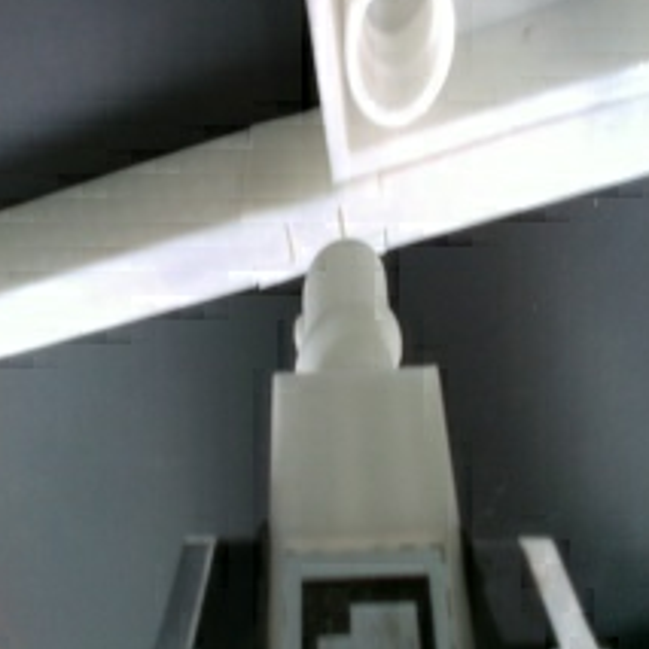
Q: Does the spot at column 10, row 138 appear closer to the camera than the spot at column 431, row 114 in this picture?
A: no
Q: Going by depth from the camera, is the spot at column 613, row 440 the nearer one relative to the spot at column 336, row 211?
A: no
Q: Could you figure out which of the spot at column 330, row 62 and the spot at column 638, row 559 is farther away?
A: spot at column 638, row 559
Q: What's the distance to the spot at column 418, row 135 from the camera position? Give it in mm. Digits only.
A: 161
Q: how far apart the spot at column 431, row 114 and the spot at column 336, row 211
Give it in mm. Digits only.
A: 38
